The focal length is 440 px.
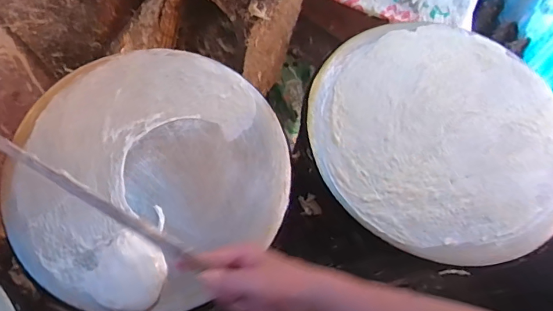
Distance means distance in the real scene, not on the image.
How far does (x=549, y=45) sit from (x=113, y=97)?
1.257m

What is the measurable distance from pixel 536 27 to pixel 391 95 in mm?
899

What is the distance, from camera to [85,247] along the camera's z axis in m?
0.534

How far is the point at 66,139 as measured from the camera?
57.1cm

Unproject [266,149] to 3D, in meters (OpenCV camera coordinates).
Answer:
(-0.015, -0.008, 0.612)

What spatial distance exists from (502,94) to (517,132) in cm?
6.1

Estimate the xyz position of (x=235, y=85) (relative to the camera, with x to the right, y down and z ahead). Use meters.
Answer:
(-0.062, -0.103, 0.651)

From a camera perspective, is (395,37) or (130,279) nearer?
(130,279)

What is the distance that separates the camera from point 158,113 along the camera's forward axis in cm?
61.2

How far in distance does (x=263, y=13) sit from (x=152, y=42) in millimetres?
254

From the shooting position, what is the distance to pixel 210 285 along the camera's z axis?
0.462 metres

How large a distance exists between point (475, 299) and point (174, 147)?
2.273 ft

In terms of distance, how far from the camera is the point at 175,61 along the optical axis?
658 mm

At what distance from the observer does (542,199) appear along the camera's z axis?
62.8 centimetres

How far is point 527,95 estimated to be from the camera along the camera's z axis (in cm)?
68.9

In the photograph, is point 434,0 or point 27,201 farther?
point 434,0

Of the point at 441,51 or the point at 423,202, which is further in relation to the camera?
the point at 441,51

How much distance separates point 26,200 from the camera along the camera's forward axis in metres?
0.553

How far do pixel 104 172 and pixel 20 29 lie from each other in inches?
14.87

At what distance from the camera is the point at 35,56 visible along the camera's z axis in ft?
2.656

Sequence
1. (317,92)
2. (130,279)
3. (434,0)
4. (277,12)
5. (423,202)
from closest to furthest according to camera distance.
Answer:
(130,279) < (423,202) < (317,92) < (277,12) < (434,0)

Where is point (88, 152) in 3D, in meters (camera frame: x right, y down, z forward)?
(-0.250, -0.004, 0.568)

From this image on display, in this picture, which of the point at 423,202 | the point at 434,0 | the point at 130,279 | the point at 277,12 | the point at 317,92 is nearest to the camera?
the point at 130,279
